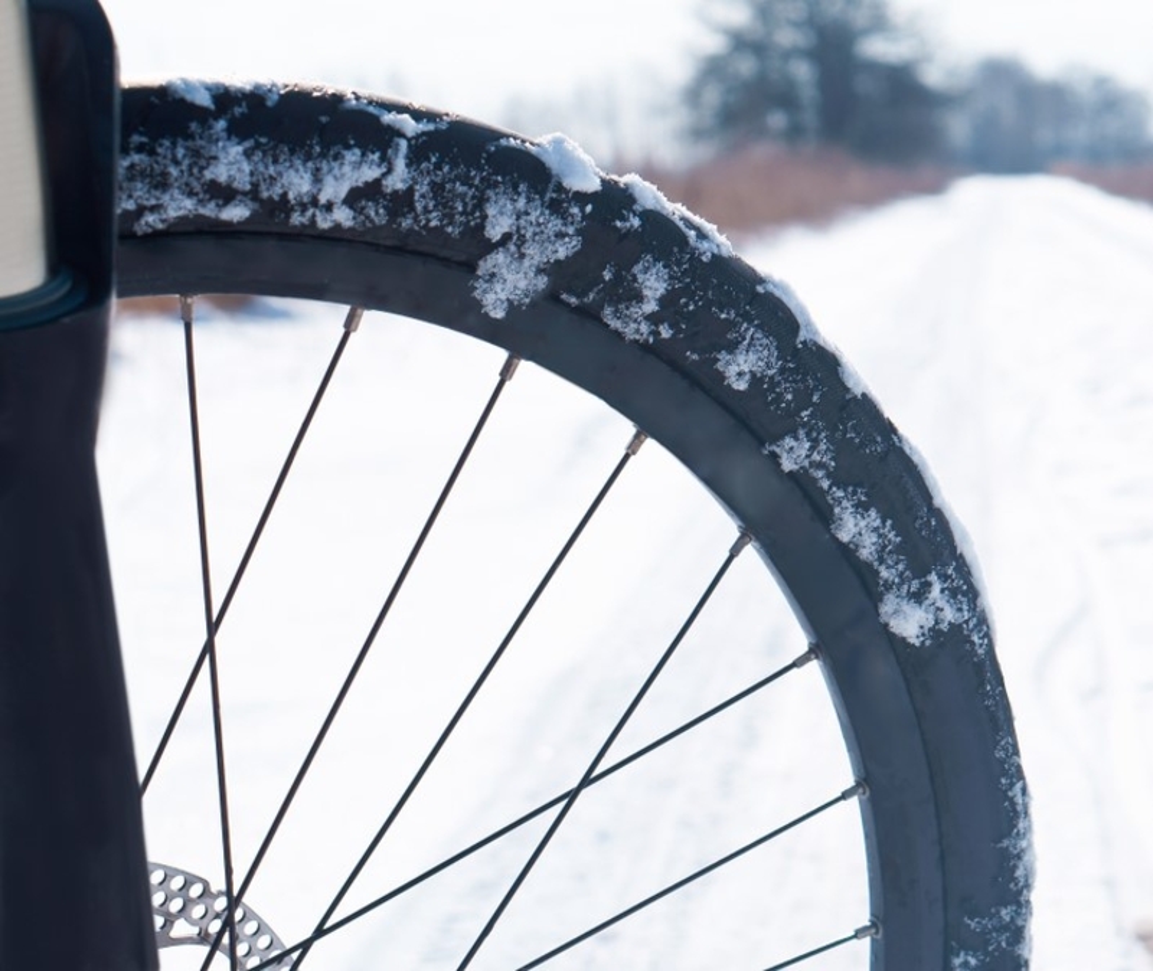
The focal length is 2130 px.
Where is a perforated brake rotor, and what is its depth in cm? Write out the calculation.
Pixel: (206, 918)
Edge pixels: (152, 888), (293, 963)
Span in the image = sqrt((293 - 152)^2 + (963 - 888)^2) = 160 px
Actual span ≈ 6.6 cm
Depth = focal length * actual span / span in the image = 2130 * 6.6 / 160 = 87.9 cm
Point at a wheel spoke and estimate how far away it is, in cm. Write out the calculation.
Pixel: (552, 804)
Edge pixels: (258, 968), (812, 653)
Span in the image = sqrt((812 - 258)^2 + (968 - 653)^2) = 637 px
Actual span ≈ 25.5 cm
Depth = focal length * actual span / span in the image = 2130 * 25.5 / 637 = 85.3 cm
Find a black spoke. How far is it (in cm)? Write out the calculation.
Pixel: (372, 640)
Edge pixels: (208, 964), (510, 355)
Span in the image = sqrt((510 - 208)^2 + (964 - 355)^2) = 680 px
Actual span ≈ 26.6 cm
Depth = focal length * actual span / span in the image = 2130 * 26.6 / 680 = 83.3 cm
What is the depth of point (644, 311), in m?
0.787
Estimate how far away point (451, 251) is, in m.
0.775
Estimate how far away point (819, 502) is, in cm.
81.5
